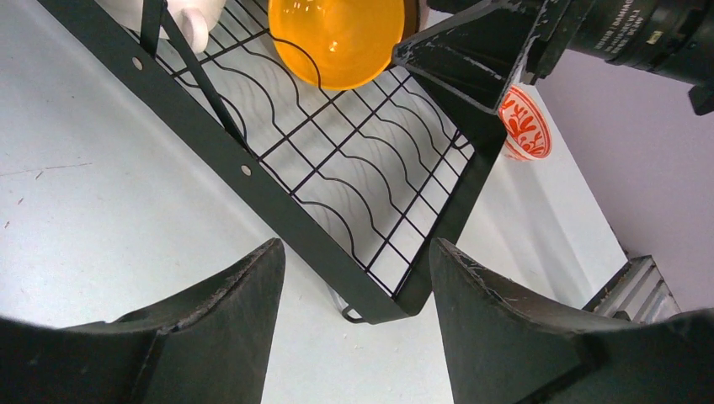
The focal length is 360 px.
[INFO] TCP to the yellow bowl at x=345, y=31 along tool axis: 0.260 m
[INFO] distance from fingertips to the rack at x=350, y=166: 0.197 m
[INFO] gripper lateral delta to the yellow bowl: left by 0.010 m
